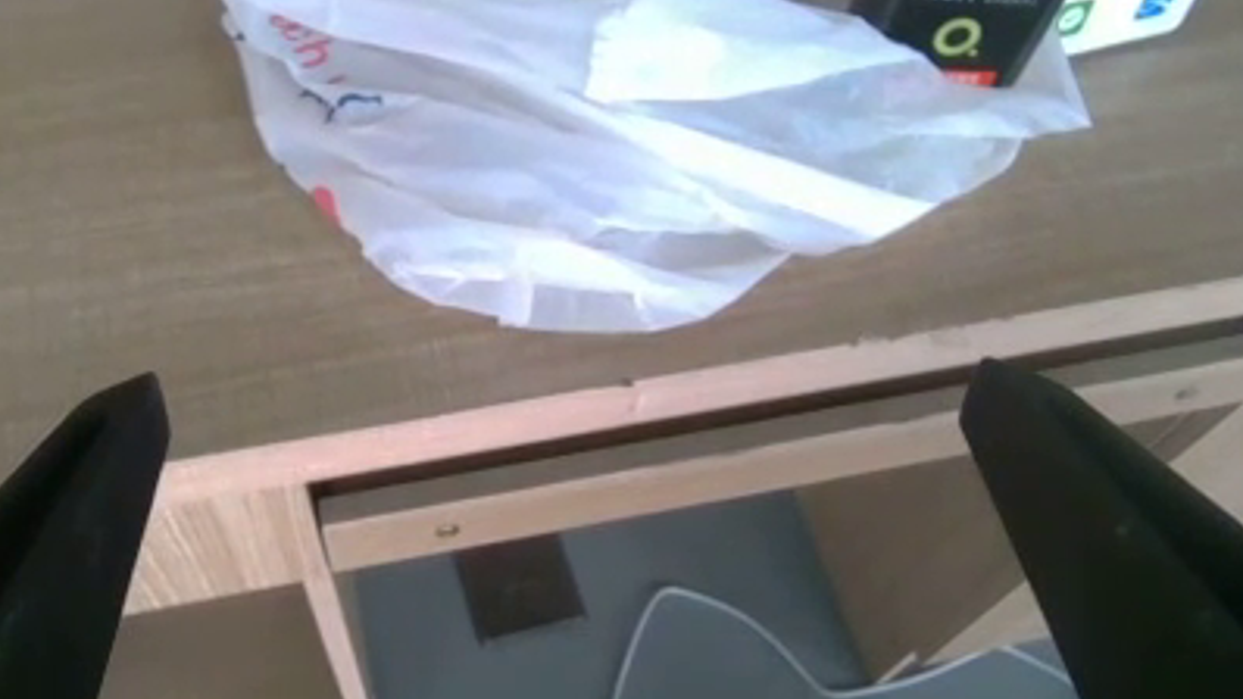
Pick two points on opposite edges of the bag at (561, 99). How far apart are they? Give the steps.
True size ≈ 31.4 cm
Edges: (248, 99), (1082, 99)
Size in pixels = 1082 - 248 = 834 px
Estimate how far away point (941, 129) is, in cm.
35.6
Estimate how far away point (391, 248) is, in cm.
35.1
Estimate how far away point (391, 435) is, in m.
0.351
